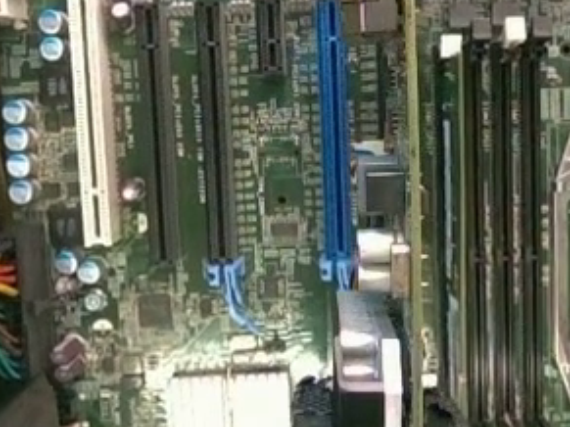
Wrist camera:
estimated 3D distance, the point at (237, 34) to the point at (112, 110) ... 51 millimeters
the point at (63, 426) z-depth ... 287 millimeters
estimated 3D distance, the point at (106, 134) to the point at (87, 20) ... 38 millimeters
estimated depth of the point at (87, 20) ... 255 millimeters
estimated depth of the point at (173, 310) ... 281 millimeters
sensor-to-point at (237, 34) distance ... 267 millimeters
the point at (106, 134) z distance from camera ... 266 millimeters
